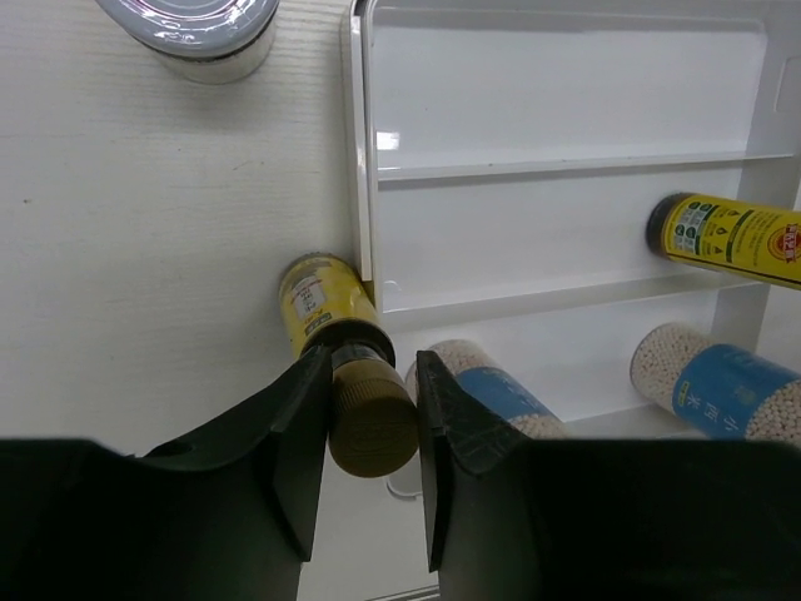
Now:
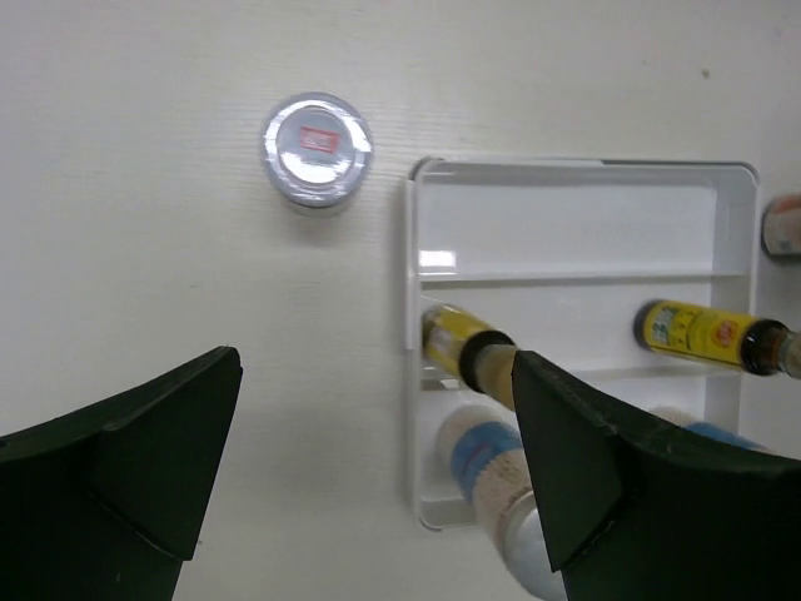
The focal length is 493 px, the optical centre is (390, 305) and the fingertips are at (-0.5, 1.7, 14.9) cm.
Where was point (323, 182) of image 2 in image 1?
[198, 8]
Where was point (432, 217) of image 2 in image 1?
[388, 78]
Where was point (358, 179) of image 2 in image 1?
[265, 11]
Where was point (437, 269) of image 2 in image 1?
[399, 161]
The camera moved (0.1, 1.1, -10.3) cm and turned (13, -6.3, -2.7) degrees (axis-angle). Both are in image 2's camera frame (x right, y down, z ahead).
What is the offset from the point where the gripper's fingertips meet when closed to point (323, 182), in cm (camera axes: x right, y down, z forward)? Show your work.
Match in image 1: (198, 8)
Lens distortion: small
With the camera's turn undone = (198, 8) rotated by (-13, 6.3, 2.7) degrees = (283, 145)
Shift in x = 283 - 323 = -40 px
Pixels from centre = 283 - 390 = -107 px
Depth = (focal length * move right - pixels from centre * move ahead) / shift = (493 * 0.1 - (-107) * (-10.3)) / (-40) = (49.3 - 1102.1) / (-40) = -1052.8 / (-40) = 26.3 cm
Right of the camera = (x - centre x) * depth / focal length = (323 - 390) * 26.3 / 493 = -3.6 cm
Down from the camera = (y - centre y) * depth / focal length = (182 - 305) * 26.3 / 493 = -6.6 cm
From the fingertips = (right, down, depth) - fingertips = (-3.6, -6.6, 26.3) - (-0.5, 1.7, 14.9) = (-3.1, -8.3, 11.4) cm
Between the fingers? no
